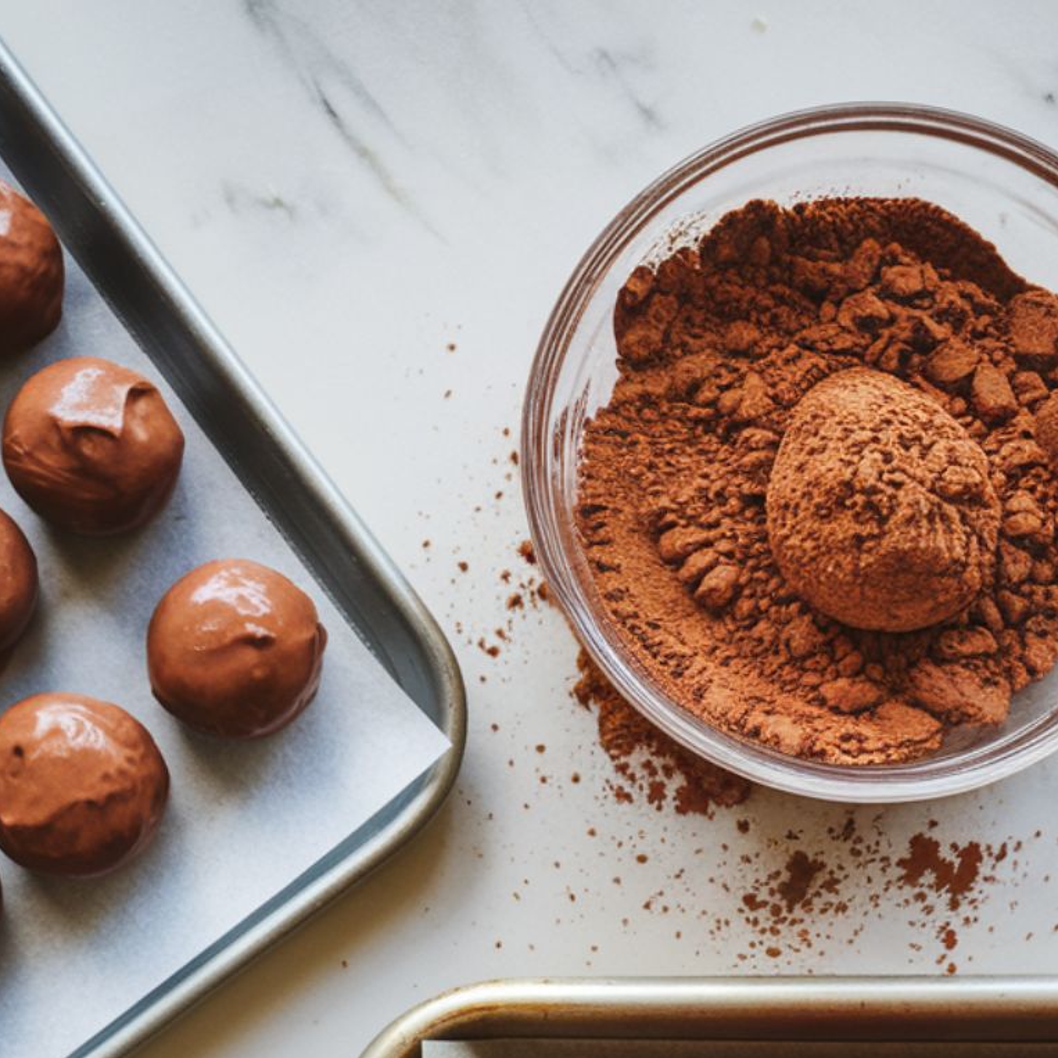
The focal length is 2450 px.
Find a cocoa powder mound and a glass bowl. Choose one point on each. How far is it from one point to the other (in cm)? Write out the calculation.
Cocoa powder mound: pixel (736, 423), depth ≈ 40.9 cm
Glass bowl: pixel (1044, 255), depth ≈ 42.2 cm
Gap across the image ≈ 6.2 cm
Depth gap = 42.2 − 40.9 = 1.3 cm
Distance = √(gap across the image² + depth gap²) = √(6.2² + 1.3²) = 6.3 cm
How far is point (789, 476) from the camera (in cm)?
39.7
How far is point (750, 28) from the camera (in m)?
0.43
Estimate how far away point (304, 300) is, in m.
0.43
